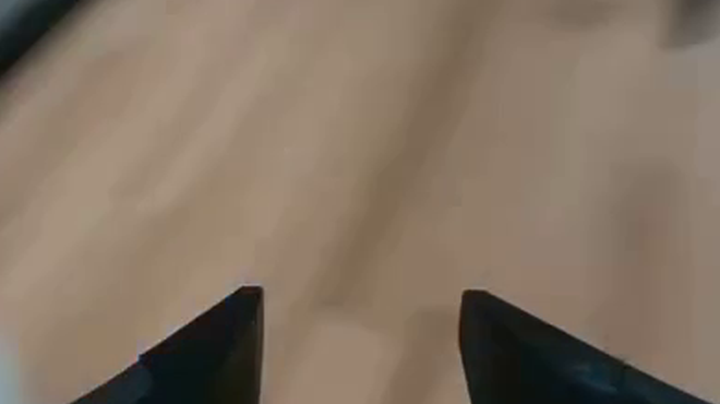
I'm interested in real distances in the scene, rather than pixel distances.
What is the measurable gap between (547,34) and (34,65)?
354mm

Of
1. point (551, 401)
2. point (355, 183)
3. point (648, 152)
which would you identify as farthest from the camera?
point (648, 152)

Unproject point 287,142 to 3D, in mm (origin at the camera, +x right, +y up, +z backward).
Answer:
(-45, 36, -361)

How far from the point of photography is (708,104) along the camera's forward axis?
400 mm

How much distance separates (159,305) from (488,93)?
9.56 inches

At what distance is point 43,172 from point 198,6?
6.72 inches

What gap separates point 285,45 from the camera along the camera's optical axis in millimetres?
412

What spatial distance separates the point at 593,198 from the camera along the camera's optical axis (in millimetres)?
351

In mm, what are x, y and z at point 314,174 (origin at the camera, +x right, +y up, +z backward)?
(-27, 16, -349)

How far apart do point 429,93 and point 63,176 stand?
0.757ft

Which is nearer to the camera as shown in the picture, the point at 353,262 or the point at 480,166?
the point at 353,262

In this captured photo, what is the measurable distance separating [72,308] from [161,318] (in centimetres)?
4.6

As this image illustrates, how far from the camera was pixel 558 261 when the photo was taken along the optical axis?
0.324m

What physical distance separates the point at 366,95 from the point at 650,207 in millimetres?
180

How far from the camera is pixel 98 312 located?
28.9 centimetres

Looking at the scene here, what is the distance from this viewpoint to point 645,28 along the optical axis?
44.3 centimetres

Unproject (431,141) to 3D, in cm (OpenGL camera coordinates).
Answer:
(4.2, 3.7, -36.8)

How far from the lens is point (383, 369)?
0.283m

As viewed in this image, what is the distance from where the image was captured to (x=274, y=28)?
422 millimetres

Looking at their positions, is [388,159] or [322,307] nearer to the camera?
[322,307]

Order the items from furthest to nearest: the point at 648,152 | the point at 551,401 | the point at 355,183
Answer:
1. the point at 648,152
2. the point at 355,183
3. the point at 551,401

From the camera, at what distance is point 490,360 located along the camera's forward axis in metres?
0.093
